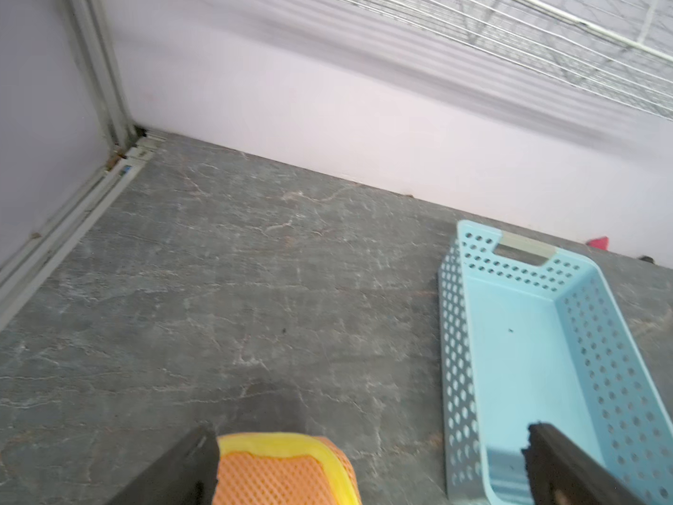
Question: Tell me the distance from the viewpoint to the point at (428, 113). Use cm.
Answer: 46.3 cm

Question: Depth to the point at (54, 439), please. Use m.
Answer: 0.271 m

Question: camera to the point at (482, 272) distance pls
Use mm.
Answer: 441 mm

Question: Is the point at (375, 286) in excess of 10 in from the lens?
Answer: yes

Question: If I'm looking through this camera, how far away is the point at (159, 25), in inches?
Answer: 17.3 in

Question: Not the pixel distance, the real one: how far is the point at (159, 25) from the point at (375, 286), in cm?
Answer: 41.9 cm

